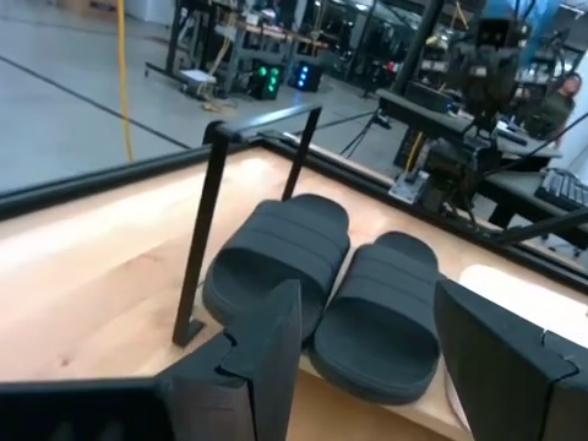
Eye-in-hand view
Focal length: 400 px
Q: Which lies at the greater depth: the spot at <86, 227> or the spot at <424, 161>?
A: The spot at <424, 161>
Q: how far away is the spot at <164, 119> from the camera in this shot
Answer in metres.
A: 3.136m
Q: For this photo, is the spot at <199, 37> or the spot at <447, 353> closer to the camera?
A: The spot at <447, 353>
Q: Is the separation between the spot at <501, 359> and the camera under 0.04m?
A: No
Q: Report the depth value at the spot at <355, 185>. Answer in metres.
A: 0.783m
